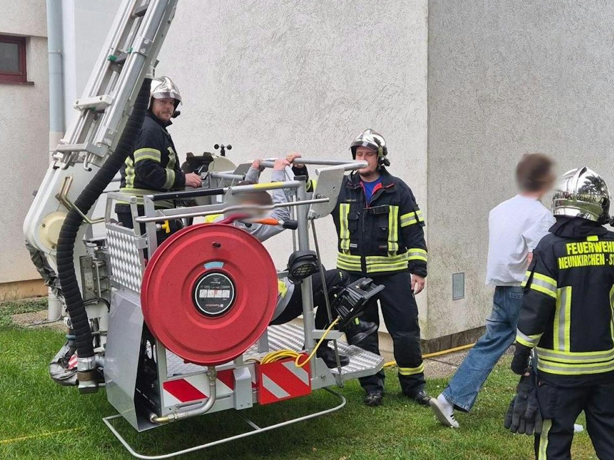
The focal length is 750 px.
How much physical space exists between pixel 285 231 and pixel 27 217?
353 centimetres

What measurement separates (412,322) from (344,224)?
0.88 meters

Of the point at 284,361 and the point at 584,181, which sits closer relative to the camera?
the point at 584,181

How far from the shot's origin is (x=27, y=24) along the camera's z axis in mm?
9558

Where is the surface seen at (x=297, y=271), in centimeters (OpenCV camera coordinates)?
(-6, 24, 441)

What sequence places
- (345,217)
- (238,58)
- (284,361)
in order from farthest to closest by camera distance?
(238,58), (345,217), (284,361)

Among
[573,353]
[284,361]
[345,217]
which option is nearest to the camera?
[573,353]

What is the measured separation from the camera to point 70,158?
4.65 meters

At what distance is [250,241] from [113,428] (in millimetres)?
1544

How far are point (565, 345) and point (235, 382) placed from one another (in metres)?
1.82

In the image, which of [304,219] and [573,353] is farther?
[304,219]

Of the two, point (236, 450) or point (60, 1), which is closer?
point (236, 450)

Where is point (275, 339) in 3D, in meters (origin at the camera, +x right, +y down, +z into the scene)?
(-0.23, 0.78, 5.33)

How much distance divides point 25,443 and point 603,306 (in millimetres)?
3515

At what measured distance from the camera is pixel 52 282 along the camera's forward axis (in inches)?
193

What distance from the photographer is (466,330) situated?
280 inches

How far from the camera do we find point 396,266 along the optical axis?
5414 millimetres

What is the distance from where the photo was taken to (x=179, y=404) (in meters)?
4.12

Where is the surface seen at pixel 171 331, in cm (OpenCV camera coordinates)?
(-71, 53, 393)

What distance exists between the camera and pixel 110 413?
523 cm

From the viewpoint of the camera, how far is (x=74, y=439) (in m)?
4.78

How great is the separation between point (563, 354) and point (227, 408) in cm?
186

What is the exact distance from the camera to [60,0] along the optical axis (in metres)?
9.23
